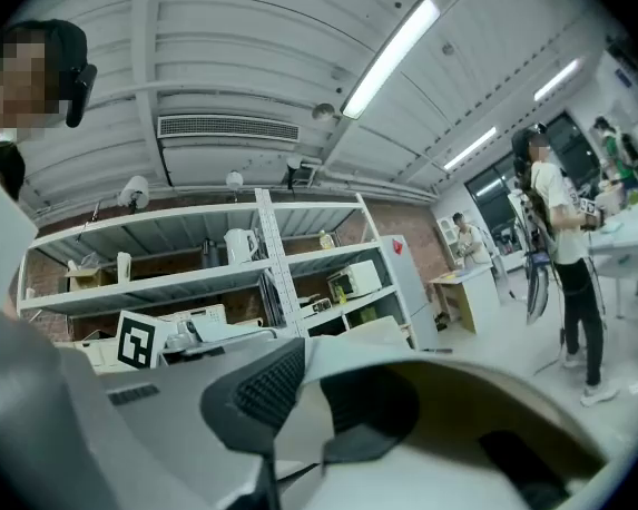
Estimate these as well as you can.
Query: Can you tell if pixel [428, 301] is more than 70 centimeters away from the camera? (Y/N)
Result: Y.
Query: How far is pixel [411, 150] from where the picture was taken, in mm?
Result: 2440
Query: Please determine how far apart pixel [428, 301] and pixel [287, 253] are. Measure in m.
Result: 1.631
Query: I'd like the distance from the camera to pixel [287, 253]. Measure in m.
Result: 1.759
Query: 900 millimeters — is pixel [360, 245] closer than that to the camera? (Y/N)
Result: N.
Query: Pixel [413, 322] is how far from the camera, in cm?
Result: 140.7
